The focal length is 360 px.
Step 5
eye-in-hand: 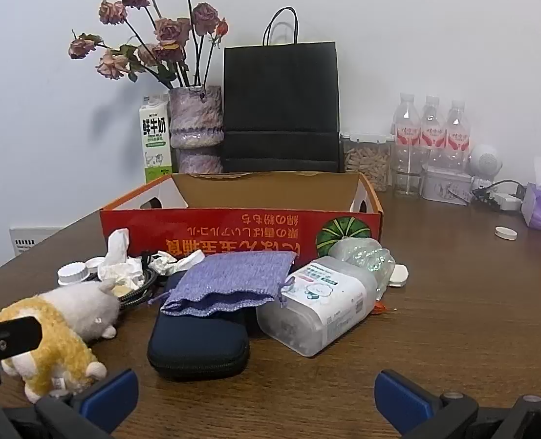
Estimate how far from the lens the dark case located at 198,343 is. 23.7 cm
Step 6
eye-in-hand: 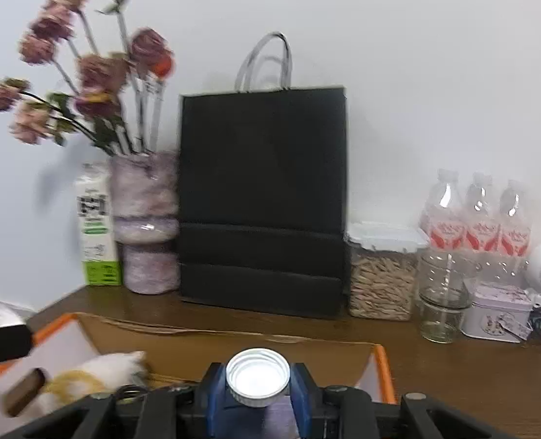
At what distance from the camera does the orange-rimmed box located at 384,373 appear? 25.5 cm
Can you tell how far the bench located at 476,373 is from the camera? 35.9 cm
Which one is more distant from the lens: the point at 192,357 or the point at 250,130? the point at 250,130
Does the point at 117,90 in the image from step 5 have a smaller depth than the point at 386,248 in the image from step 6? nope
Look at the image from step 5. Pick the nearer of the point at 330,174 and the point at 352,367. the point at 352,367
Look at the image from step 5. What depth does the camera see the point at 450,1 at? 68.9 cm
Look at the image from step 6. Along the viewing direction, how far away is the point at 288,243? 51.3 cm
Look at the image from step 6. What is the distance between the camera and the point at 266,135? 50.2 cm
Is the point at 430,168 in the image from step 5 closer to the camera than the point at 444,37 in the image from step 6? nope
